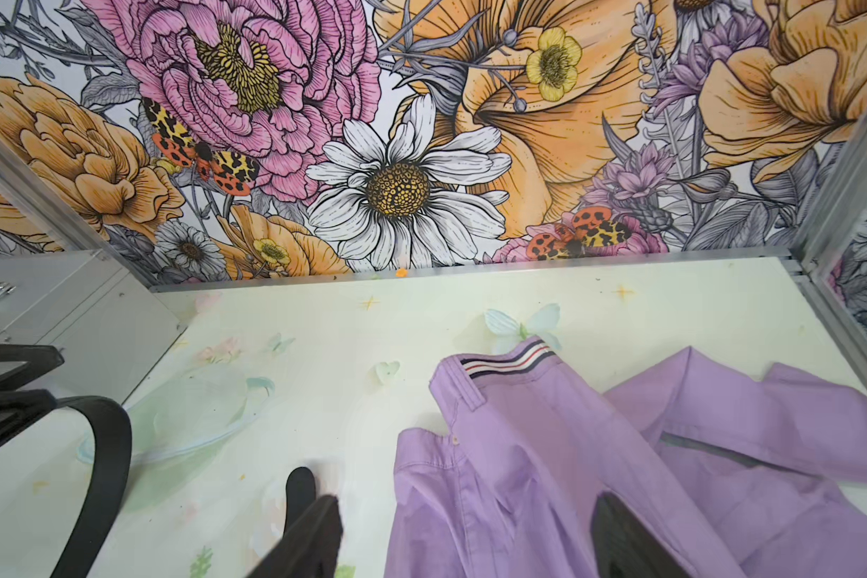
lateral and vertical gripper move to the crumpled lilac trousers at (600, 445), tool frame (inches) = 4.0 right, 4.9 down
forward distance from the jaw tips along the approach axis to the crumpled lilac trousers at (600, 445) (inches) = 5.4
